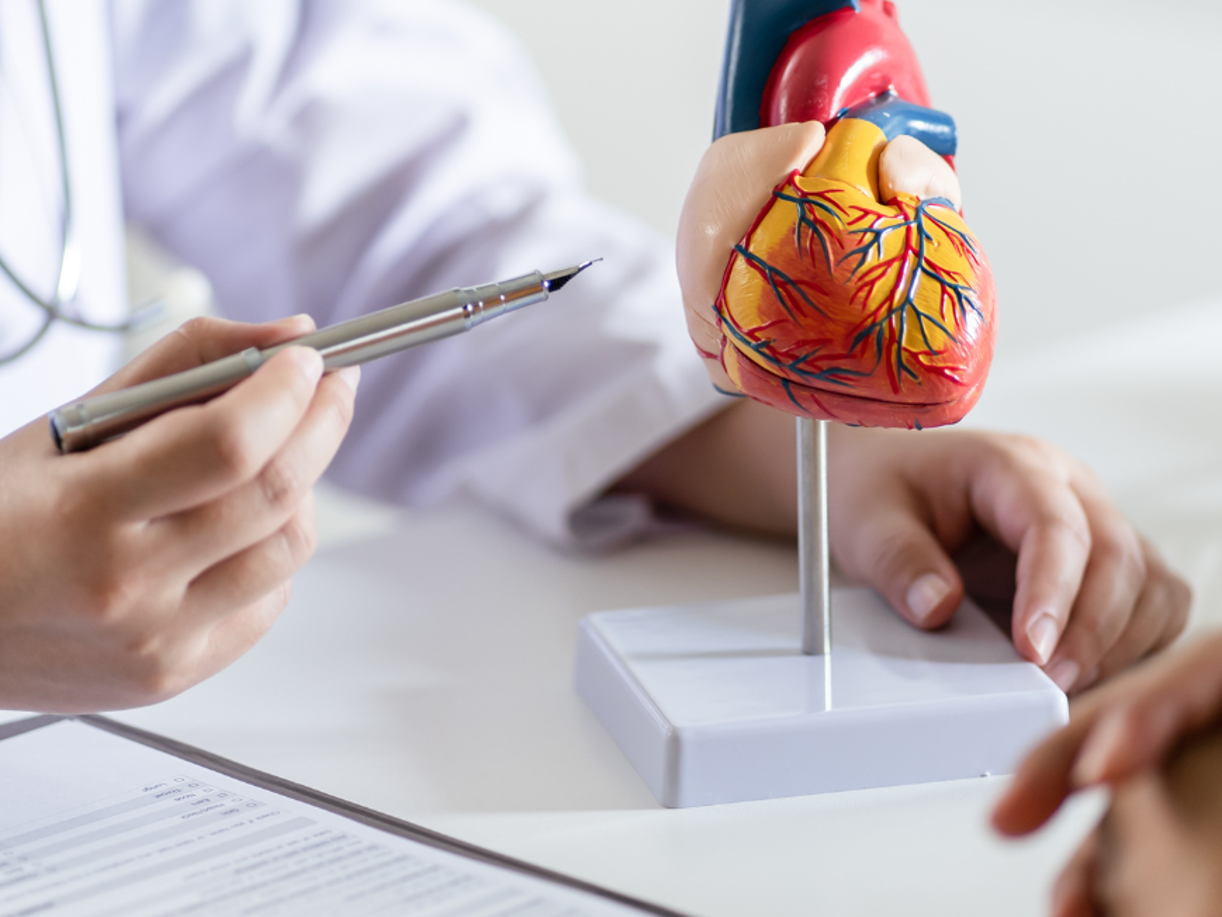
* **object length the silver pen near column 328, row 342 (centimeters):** 13.9
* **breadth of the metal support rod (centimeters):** 0.8
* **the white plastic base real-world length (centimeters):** 13.1
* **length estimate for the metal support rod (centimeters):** 6.5
